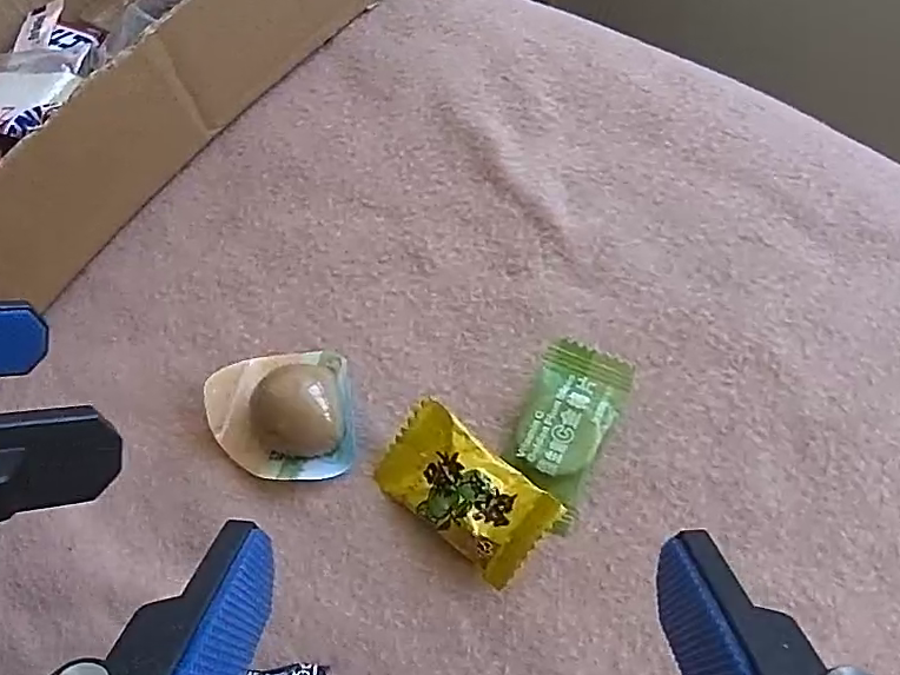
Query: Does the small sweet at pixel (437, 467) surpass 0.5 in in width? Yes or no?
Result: Yes.
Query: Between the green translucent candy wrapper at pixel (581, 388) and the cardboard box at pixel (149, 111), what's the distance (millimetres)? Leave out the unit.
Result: 168
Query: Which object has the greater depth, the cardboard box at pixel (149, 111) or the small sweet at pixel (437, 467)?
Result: cardboard box
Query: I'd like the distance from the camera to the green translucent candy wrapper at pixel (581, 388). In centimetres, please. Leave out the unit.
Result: 18.5
